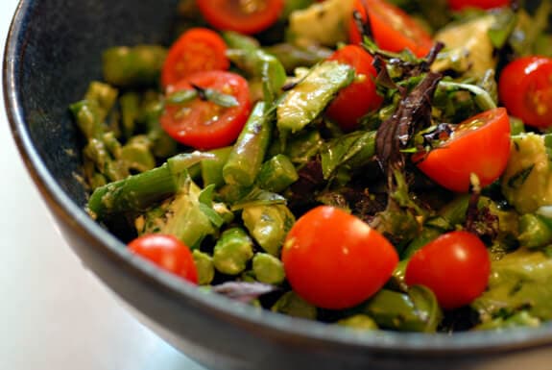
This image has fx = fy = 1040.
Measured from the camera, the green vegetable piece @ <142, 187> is 27.3 centimetres away.
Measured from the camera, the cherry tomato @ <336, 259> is 24.1 centimetres away.
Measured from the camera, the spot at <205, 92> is 29.8 centimetres away.
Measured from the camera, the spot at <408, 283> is 25.5 centimetres away.
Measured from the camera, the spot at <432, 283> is 24.9 centimetres away.
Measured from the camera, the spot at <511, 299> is 25.1 centimetres away.
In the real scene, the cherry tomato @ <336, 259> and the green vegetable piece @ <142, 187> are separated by 6.1 centimetres, point to point.
